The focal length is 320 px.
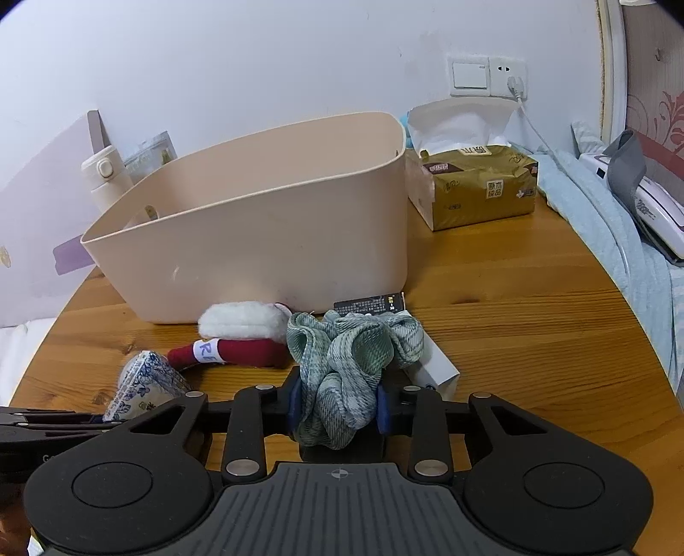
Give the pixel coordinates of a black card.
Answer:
(370, 306)

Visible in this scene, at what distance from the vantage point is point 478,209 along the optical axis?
297 mm

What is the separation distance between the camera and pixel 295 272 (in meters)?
0.213

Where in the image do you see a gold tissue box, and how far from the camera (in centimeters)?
[474, 184], 27.6 centimeters

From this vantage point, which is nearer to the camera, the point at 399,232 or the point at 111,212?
the point at 399,232

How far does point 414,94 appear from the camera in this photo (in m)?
0.509

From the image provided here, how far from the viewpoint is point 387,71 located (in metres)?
0.482

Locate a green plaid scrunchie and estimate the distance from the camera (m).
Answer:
(350, 364), 0.117 m

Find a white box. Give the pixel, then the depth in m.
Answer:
(436, 368), 0.163 m

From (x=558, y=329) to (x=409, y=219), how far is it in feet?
0.656

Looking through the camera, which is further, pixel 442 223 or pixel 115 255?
pixel 442 223

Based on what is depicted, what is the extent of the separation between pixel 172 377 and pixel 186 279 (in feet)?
0.244

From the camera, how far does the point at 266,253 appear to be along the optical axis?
0.200 m

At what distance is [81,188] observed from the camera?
56.1 cm

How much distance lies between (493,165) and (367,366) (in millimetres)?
266

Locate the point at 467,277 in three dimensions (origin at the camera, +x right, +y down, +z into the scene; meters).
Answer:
(0.109, -0.019, 0.257)

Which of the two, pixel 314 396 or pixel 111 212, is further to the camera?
pixel 111 212

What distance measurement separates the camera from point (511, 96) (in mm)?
476

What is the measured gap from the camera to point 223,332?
0.205 metres

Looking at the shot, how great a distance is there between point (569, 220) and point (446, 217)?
15.7cm

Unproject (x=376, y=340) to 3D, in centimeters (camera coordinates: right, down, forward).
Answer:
(1.5, 1.6, 13.0)
